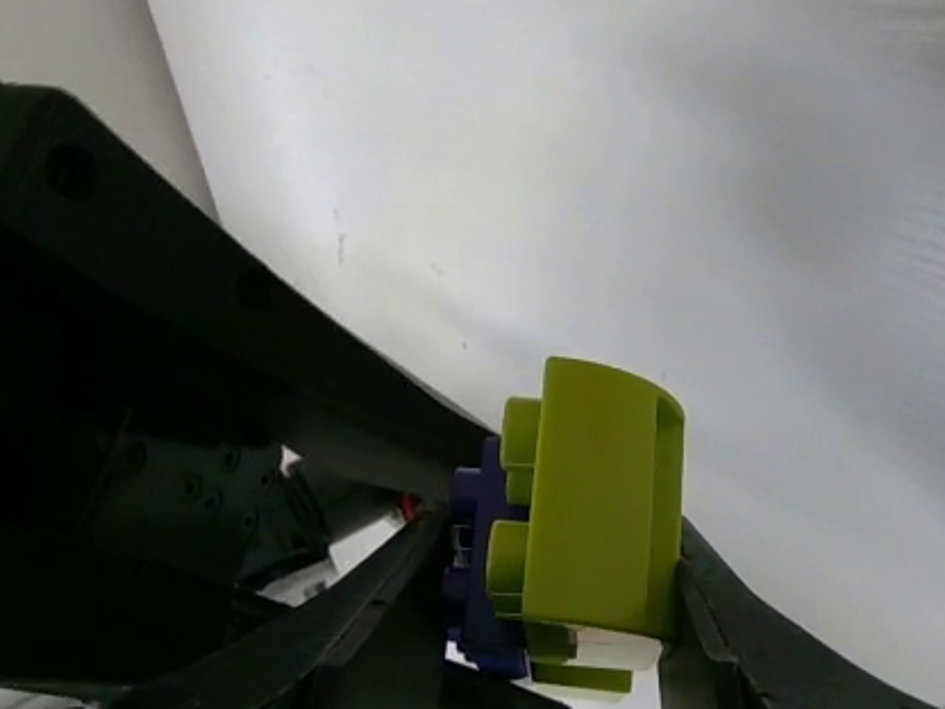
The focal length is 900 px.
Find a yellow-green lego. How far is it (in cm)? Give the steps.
Position in the image: (591, 451)
Endpoints: (527, 519), (680, 532)
Span in pixels = sqrt((680 - 527)^2 + (532 - 519)^2) = 154 px
Physical span: about 1.9 cm
Distance from the camera = focal length * physical span / span in pixels = 900 * 1.9 / 154 = 11.1 cm
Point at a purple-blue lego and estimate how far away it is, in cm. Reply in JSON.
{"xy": [489, 639], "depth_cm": 11.8}
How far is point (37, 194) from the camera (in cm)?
12.1
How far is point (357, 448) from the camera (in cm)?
17.1
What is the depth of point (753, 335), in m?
0.280
